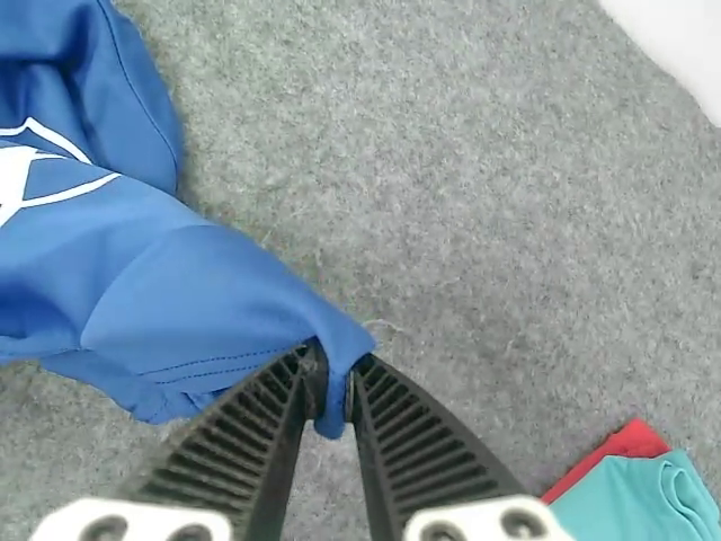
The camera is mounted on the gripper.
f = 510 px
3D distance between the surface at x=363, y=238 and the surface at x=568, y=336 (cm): 15.0
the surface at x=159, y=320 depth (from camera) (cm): 14.8
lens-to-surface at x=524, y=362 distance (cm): 32.1
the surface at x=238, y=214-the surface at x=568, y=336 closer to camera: surface at x=238, y=214
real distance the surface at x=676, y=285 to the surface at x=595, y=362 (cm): 9.1
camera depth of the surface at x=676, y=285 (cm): 36.4
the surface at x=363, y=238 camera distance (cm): 30.3
